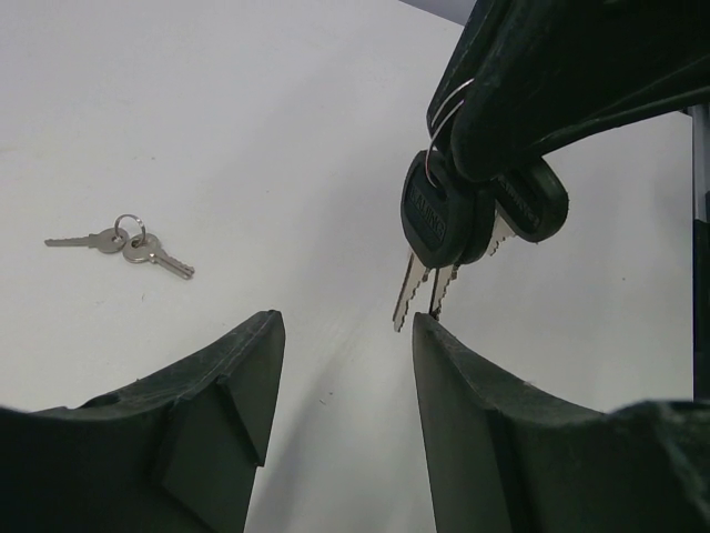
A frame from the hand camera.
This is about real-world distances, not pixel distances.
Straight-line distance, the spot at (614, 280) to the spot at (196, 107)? About 34 centimetres.
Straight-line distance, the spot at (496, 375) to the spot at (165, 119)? About 33 centimetres.
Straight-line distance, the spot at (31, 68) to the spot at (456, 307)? About 37 centimetres.
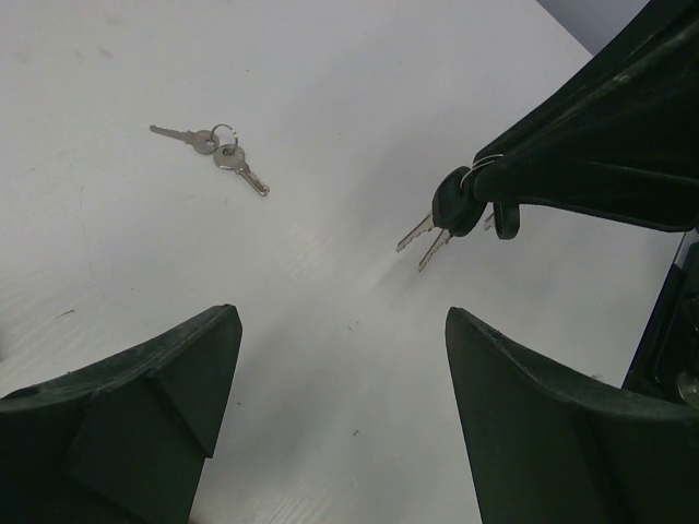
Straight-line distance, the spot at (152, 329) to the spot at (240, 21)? About 25 centimetres.
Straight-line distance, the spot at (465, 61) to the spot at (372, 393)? About 34 centimetres.
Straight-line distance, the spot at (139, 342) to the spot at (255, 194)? About 12 centimetres.
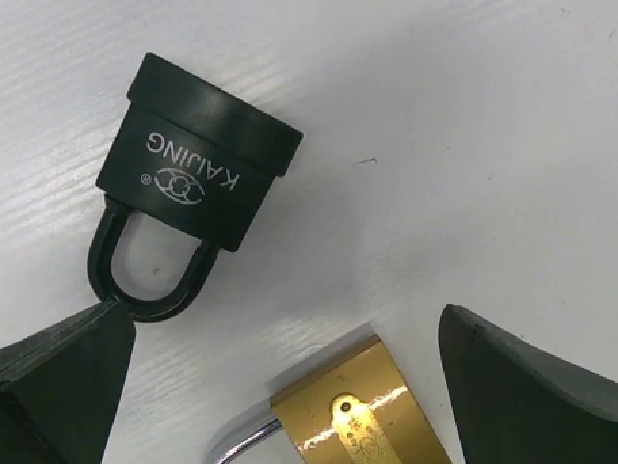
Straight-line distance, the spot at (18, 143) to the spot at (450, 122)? About 16 centimetres.
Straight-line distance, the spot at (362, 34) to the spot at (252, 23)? About 4 centimetres.
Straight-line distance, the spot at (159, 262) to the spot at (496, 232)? About 13 centimetres.
